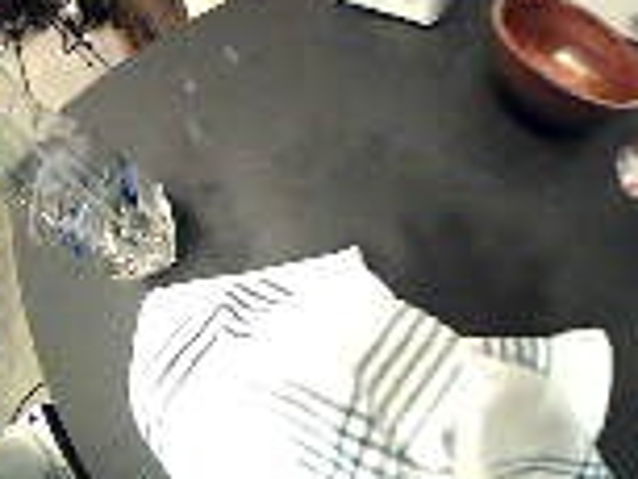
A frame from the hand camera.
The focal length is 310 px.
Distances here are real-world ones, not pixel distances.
(1) From the point at column 206, row 347, how far is the point at column 469, row 177? No need to be exact.
Solution: About 26 cm.
(2) Are the camera and the point at column 181, row 414 separated by more than 45 cm? Answer yes or no.
Solution: No.
(3) Given 20 cm, is the point at column 223, row 22 nearer the camera than that? Answer yes or no.
Solution: No.
(4) Find the depth of the point at column 427, row 272. No need to be exact.
Solution: About 25 cm.
(5) Estimate depth: the point at column 152, row 314. No need to be exact.
Solution: About 24 cm.
